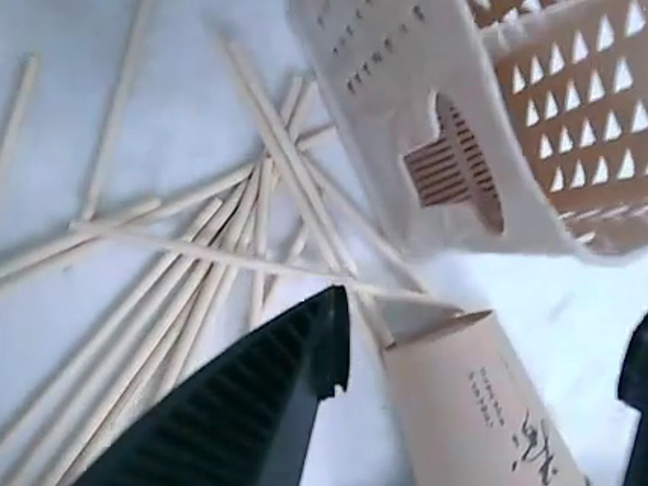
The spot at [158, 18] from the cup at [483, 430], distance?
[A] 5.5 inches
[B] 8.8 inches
[B] 8.8 inches

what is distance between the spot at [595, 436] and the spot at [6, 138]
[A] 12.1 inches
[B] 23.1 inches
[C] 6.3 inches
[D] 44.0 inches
[A] 12.1 inches

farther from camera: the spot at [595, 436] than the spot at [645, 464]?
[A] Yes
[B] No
[A] Yes

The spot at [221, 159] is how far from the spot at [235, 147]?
0.3 inches.

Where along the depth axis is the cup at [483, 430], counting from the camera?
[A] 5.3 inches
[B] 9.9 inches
[B] 9.9 inches

